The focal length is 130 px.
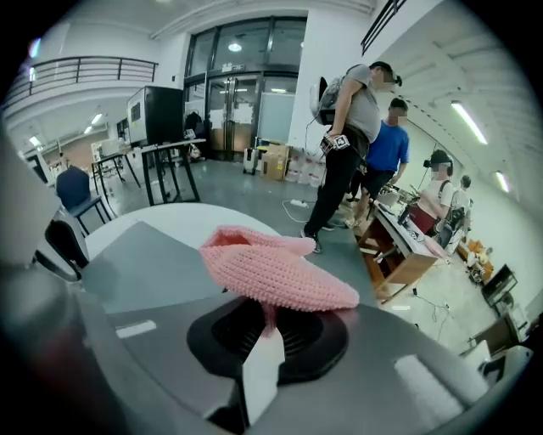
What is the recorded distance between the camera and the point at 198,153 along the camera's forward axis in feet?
10.689

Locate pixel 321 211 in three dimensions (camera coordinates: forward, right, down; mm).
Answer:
(987, 399, -72)

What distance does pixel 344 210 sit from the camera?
1.983 meters

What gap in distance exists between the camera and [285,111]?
8.628 feet

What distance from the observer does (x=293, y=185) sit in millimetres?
2522

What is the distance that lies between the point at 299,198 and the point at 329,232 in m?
0.863

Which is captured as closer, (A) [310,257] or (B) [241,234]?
(B) [241,234]

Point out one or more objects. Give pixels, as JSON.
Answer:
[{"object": "notebook", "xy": [145, 264]}, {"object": "wooden desk", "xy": [407, 247]}, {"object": "cloth", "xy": [271, 268]}]

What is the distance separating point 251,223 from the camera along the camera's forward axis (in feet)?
0.833

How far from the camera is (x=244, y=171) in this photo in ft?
9.298

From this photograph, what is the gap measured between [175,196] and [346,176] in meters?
1.963

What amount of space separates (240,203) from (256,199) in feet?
0.871

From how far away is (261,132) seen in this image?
3.038 metres

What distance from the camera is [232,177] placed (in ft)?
8.181

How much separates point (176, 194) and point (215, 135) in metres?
2.729

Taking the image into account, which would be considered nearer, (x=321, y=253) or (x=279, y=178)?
(x=321, y=253)

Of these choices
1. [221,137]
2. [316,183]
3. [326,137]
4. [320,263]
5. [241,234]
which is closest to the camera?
[241,234]

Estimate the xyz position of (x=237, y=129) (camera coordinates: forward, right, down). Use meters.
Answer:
(3.059, -0.952, -2.543)
